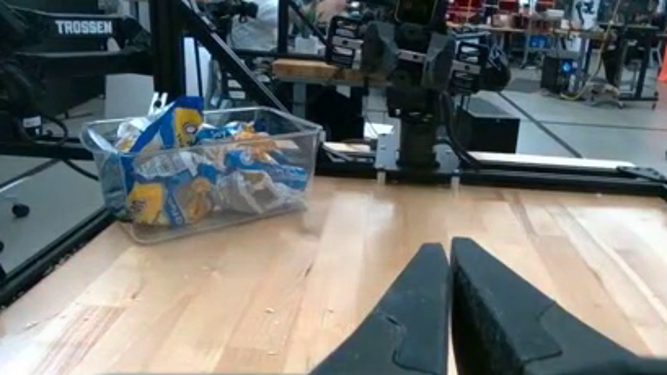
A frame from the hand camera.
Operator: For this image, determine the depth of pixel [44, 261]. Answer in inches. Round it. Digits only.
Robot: 20
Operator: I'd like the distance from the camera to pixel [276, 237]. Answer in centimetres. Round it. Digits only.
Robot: 58
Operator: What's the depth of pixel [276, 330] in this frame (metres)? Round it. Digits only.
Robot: 0.42
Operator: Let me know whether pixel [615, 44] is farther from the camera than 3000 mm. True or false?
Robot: true
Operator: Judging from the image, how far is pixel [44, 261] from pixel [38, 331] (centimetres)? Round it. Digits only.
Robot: 10
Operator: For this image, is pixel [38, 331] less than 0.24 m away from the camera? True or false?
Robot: false
